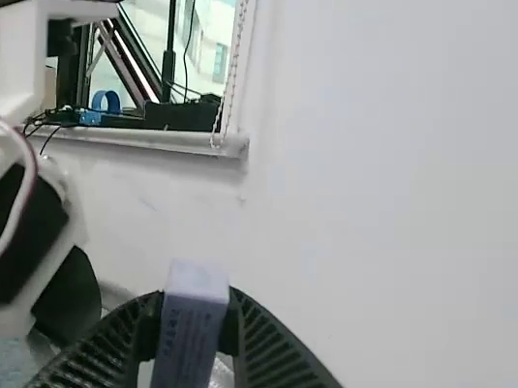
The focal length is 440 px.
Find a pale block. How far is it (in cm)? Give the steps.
Pixel: (184, 346)
Edge pixels: (157, 350), (214, 360)
Span in pixels = √((214 − 157)² + (360 − 350)²) = 58 px
Actual span ≈ 1.6 cm
Depth = focal length × actual span ÷ span in pixels = 440 × 1.6 ÷ 58 = 12.1 cm
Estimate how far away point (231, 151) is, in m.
0.63
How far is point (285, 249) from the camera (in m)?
0.56
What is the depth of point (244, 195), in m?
0.62
